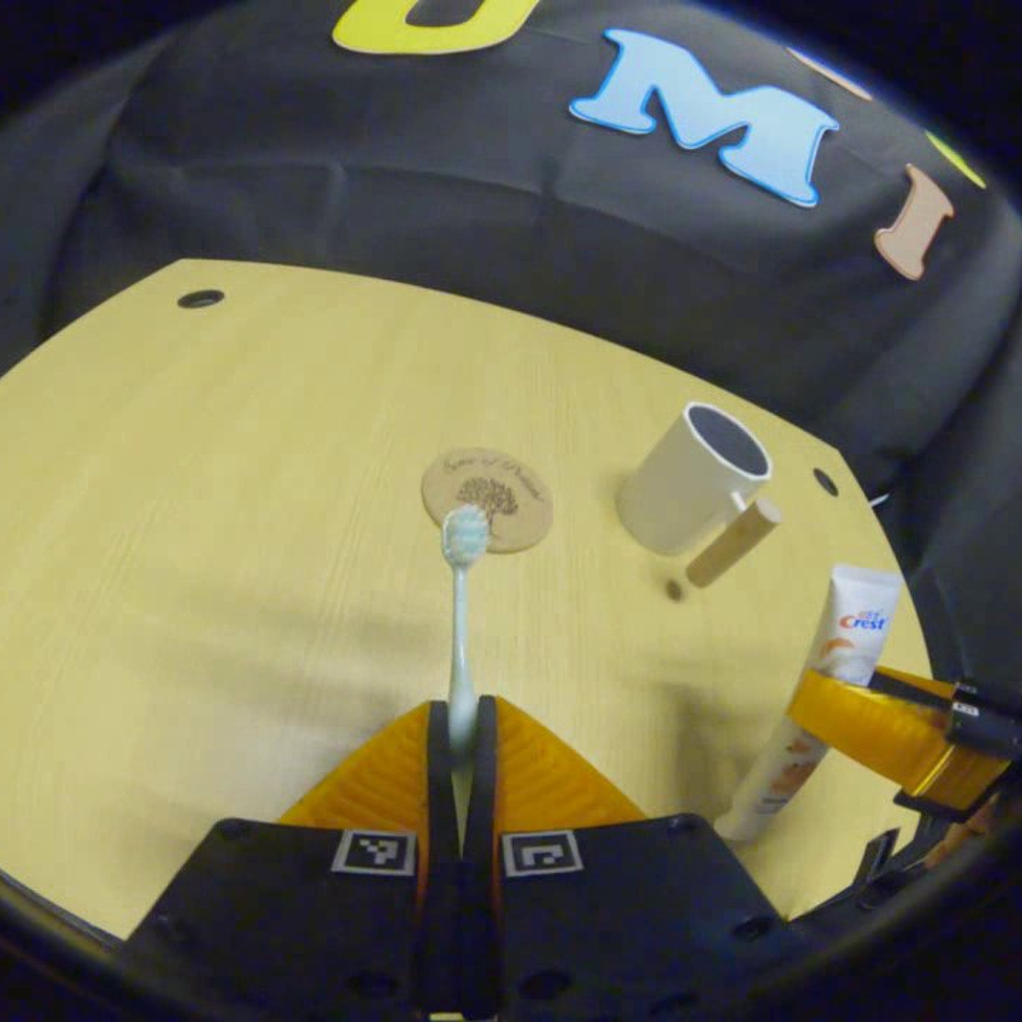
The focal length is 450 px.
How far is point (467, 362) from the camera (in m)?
0.473
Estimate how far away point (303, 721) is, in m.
0.209
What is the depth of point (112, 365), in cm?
34.6
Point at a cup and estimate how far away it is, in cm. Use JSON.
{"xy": [706, 470], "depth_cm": 29.6}
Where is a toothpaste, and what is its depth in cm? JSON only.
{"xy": [775, 775], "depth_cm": 16.0}
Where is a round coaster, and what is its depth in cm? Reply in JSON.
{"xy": [479, 477], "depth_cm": 36.0}
